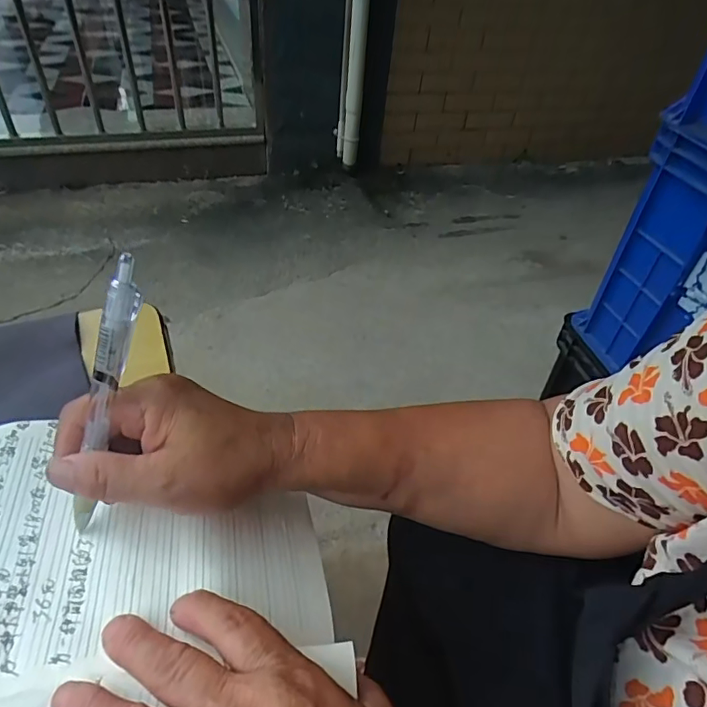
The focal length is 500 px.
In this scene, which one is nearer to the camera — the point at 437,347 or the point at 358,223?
the point at 437,347

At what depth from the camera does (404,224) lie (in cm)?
165.9

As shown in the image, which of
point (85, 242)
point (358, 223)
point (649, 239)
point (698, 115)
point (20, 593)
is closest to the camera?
point (20, 593)

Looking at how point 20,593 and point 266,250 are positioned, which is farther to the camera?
point 266,250

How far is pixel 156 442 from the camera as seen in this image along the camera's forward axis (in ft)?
0.809

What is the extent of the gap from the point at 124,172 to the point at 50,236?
0.375 meters

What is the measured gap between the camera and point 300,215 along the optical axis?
5.310ft

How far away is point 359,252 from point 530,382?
2.081 feet

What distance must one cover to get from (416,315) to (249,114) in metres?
1.195

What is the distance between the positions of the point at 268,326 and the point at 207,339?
13.9cm

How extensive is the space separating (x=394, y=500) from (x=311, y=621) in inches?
3.16

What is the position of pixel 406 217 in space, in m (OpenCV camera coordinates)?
(0.175, -0.452, 1.671)

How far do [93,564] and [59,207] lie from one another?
5.197 feet

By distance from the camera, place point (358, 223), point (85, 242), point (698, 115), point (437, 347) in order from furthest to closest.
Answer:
point (358, 223)
point (85, 242)
point (437, 347)
point (698, 115)

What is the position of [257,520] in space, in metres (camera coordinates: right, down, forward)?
(-0.056, 0.099, 0.297)

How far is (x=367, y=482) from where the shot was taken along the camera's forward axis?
286mm

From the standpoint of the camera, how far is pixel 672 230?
59.3cm

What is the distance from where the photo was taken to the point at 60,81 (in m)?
1.972

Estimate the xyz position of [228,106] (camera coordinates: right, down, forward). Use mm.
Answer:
(-468, -927, 1886)

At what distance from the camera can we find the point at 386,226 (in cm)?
165.2

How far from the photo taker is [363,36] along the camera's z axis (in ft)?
5.723

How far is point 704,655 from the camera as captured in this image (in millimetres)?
195
